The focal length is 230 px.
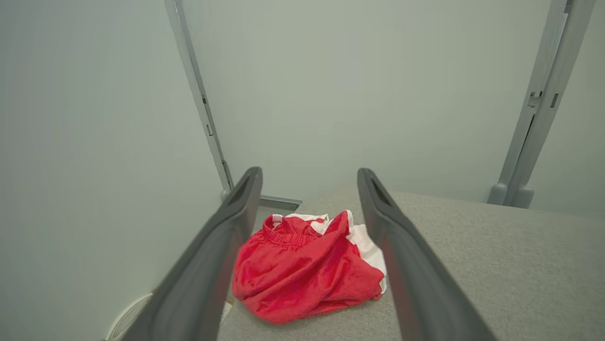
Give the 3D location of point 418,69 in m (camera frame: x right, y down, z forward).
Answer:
(0.303, -0.243, 0.597)

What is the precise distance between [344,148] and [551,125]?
537 mm

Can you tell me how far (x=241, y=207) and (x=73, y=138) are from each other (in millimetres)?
520

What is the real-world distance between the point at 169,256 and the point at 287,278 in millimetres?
503

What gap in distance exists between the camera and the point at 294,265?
0.925 ft

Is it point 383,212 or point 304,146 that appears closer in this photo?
point 383,212

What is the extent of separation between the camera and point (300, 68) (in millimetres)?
704

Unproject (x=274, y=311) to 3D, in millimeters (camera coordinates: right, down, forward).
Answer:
(-32, 173, 262)

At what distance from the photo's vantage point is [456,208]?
1.336ft

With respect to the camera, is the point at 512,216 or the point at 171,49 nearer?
the point at 512,216

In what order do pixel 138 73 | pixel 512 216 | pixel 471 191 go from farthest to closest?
pixel 471 191 → pixel 138 73 → pixel 512 216

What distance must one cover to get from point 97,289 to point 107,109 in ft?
1.24

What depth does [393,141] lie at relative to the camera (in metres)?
0.71

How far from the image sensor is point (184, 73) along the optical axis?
0.59 m

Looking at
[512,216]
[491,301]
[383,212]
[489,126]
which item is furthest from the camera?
[489,126]

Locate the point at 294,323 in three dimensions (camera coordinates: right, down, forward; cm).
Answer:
(-0.9, 19.4, 27.2)

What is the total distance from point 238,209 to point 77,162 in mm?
527

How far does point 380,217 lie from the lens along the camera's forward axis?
0.08 metres

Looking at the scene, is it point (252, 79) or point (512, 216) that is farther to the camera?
point (252, 79)

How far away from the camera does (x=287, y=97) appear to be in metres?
0.77

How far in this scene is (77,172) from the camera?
0.42 metres

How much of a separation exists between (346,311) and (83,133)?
1.782ft

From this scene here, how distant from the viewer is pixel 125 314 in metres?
0.52
